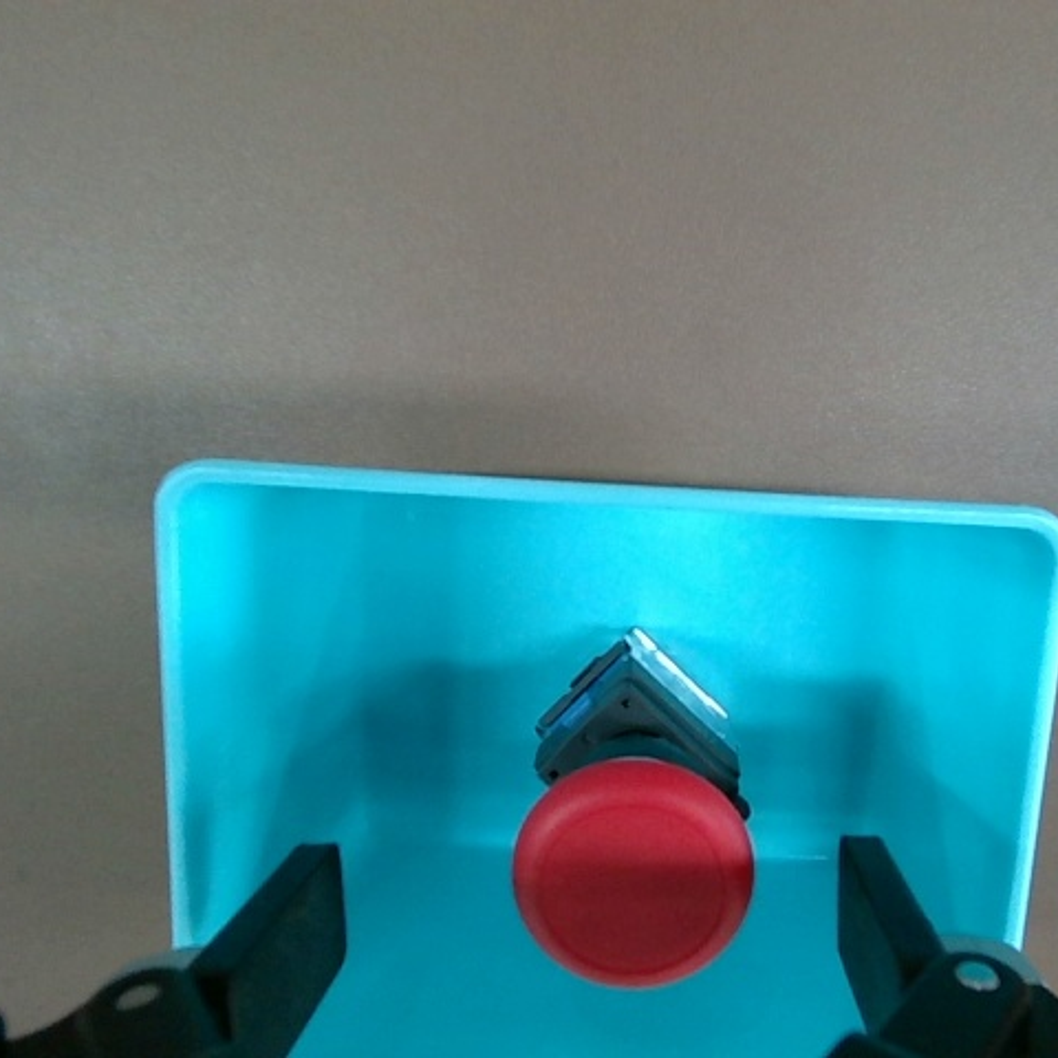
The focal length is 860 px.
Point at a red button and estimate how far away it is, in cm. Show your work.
Position in the image: (633, 858)
Edges: (514, 872), (752, 872)
Size in pixels = 752 - 514 = 238 px
True size: about 3.8 cm
Depth = focal length * true size / size in pixels = 860 * 3.8 / 238 = 13.7 cm
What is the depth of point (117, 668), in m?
0.207
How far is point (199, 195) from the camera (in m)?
0.189
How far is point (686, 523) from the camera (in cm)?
20.1
